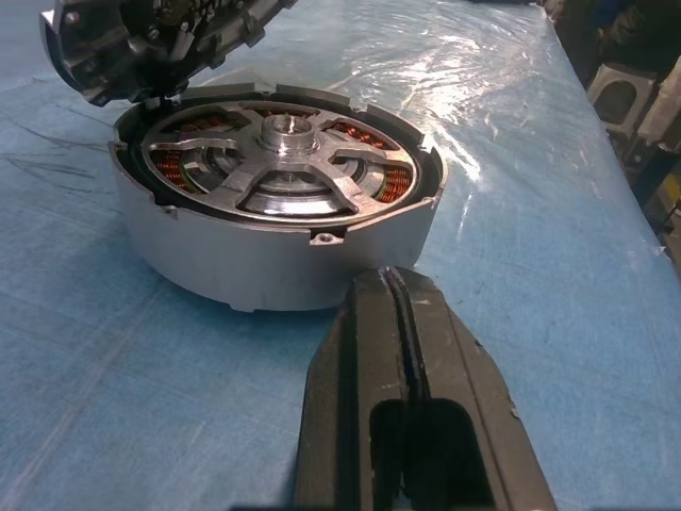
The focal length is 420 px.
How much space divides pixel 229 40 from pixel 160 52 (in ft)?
0.08

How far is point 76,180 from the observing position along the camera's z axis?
0.15 meters

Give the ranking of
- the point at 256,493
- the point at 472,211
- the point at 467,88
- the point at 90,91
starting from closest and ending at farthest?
the point at 256,493 → the point at 90,91 → the point at 472,211 → the point at 467,88

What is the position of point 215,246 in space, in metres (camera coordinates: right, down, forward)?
(-0.028, -0.003, 0.094)

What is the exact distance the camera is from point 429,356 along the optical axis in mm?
67

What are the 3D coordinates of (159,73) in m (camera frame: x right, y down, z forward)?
(-0.054, -0.056, 0.124)

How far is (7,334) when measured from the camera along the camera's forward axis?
100 millimetres

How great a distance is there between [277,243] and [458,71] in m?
0.31

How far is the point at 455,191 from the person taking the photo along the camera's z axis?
0.18 m

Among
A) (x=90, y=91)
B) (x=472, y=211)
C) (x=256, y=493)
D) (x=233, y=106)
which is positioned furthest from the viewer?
(x=472, y=211)

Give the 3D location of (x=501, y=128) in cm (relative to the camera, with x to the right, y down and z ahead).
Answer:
(9.7, -8.0, 25.3)

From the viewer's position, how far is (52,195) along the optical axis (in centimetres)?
14.3

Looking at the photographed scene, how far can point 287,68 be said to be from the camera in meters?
0.28

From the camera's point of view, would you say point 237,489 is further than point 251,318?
No

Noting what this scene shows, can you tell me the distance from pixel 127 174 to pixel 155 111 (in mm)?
43

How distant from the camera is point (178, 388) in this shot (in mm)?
96

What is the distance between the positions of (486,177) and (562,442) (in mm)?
131

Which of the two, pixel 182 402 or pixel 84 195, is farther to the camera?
pixel 84 195

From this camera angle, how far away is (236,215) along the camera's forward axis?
0.10 metres

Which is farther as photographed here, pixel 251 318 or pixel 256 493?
pixel 251 318

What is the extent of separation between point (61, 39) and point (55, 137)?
9.2 cm

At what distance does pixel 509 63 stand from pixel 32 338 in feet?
1.39

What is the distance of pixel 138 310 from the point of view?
111mm
